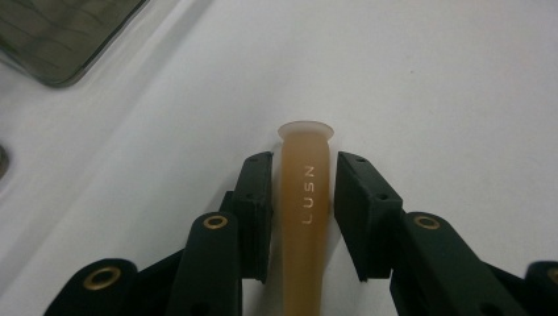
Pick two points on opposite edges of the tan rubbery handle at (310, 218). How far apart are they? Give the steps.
Actual size ≈ 1.4 cm
Endpoints: (280, 218), (328, 218)
Size in pixels = 328 - 280 = 48 px
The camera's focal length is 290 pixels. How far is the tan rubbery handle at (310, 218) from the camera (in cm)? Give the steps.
Distance = focal length · actual size / size in pixels = 290 · 1.4 / 48 = 8.5 cm
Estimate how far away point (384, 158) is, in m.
0.119
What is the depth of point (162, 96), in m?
0.127
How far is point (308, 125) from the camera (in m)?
0.102
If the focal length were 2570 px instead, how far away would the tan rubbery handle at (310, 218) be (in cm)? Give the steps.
Distance = focal length · actual size / size in pixels = 2570 · 1.4 / 48 = 75.0 cm
